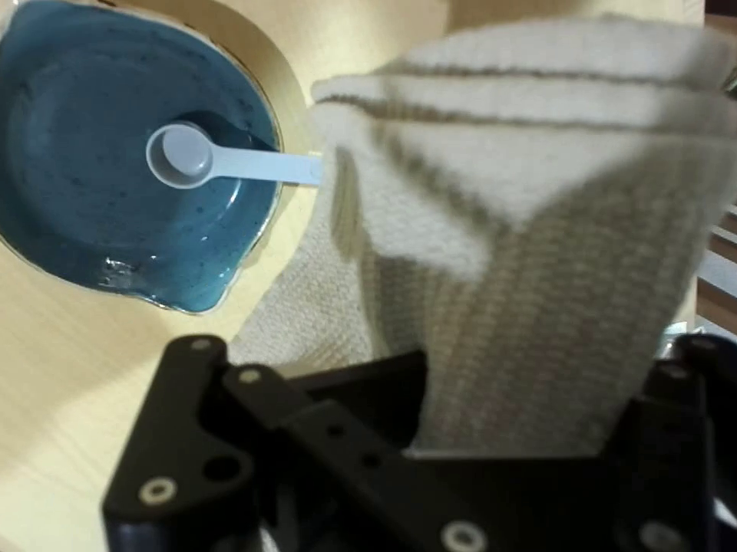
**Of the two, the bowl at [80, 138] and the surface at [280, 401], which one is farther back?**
bowl at [80, 138]

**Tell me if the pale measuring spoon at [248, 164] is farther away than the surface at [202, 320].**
No.

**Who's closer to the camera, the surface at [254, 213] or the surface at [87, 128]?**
surface at [87, 128]

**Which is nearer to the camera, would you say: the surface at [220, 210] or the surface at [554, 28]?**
surface at [554, 28]

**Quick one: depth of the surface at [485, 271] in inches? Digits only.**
5.1

